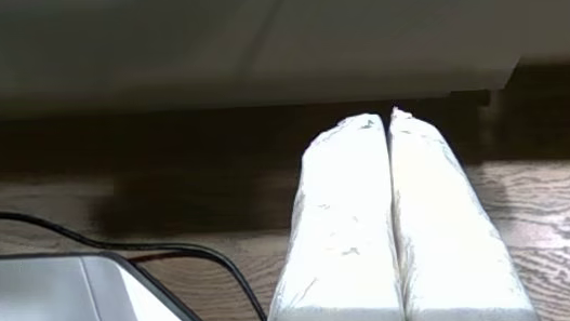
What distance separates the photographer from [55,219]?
0.90 metres

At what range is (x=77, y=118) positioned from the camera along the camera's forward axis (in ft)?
3.03

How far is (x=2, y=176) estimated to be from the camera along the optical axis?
3.024 feet

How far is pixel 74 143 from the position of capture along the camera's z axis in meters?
0.92

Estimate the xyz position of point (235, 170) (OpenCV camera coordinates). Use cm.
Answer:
(-6.2, 1.3, 88.8)

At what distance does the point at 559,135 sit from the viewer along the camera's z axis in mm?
848

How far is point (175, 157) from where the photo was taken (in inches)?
35.48

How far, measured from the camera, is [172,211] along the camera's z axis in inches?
34.81

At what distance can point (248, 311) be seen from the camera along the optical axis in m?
0.83

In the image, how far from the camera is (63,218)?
0.90 m
